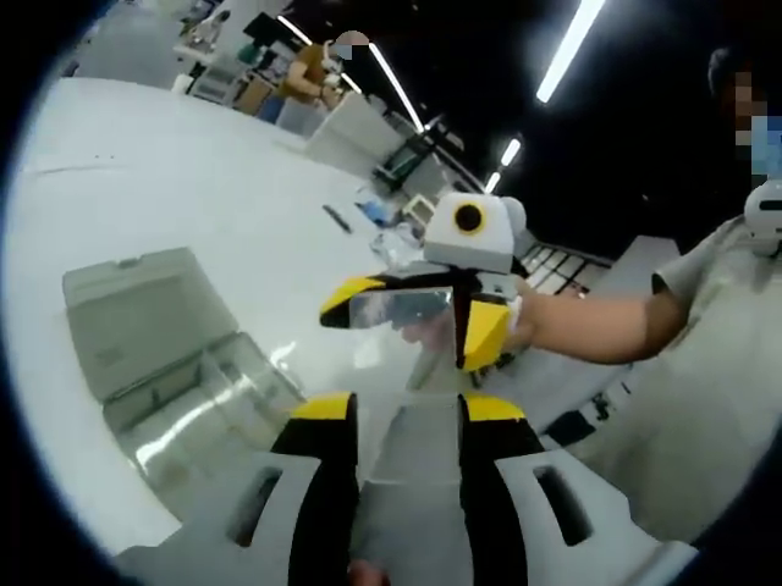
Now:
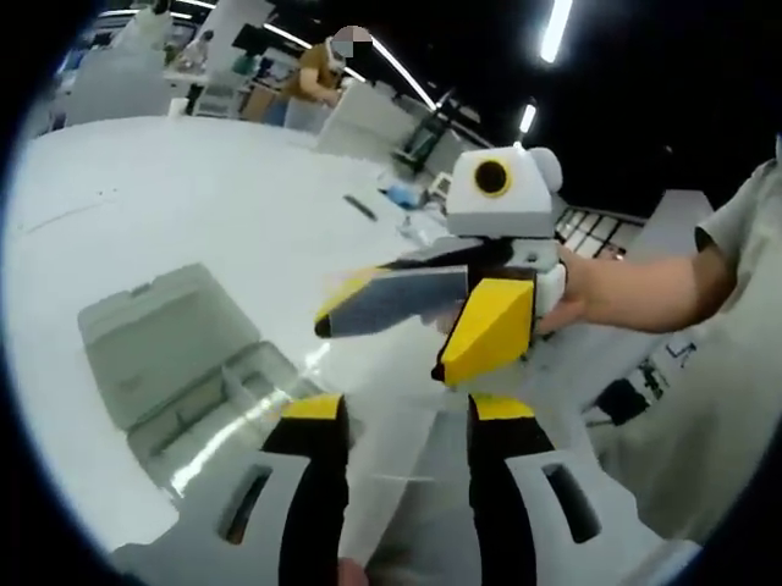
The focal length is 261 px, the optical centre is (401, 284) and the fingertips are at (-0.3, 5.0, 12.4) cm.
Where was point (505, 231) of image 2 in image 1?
[473, 264]
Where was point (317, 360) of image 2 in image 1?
[283, 356]
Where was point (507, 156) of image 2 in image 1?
[484, 203]
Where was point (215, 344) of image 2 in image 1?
[195, 330]
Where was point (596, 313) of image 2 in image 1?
[545, 342]
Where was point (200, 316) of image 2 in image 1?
[182, 300]
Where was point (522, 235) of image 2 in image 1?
[486, 269]
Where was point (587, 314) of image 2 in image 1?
[534, 342]
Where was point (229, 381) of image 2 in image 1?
[205, 367]
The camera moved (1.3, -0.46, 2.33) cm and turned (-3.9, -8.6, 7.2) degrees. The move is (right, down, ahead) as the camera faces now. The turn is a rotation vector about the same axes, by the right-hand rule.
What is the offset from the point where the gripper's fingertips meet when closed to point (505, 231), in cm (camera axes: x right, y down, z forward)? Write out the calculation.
In image 1: (473, 264)
Lens distortion: small
Without the rotation = (473, 264) rotated by (3.9, 8.6, -7.2) degrees = (514, 232)
Parallax in x = 514 - 505 = 9 px, too small to triangulate
Estimated depth ≈ 16.8 cm
Right of the camera ≈ 7.2 cm
Down from the camera ≈ -3.7 cm
From the fingertips = (right, down, depth) - fingertips = (7.2, -3.7, 16.8) - (-0.3, 5.0, 12.4) = (7.5, -8.7, 4.4) cm
Would closing now pinch that exact spot? no
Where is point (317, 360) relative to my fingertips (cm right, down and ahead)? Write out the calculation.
In image 1: (283, 356)
Lens distortion: too large to triangulate
Estimated depth ≈ 27.5 cm
Right of the camera ≈ -9.6 cm
Down from the camera ≈ 8.6 cm
From the fingertips = (right, down, depth) - fingertips = (-9.6, 8.6, 27.5) - (-0.3, 5.0, 12.4) = (-9.3, 3.6, 15.1) cm
Would closing now pinch that exact spot? no
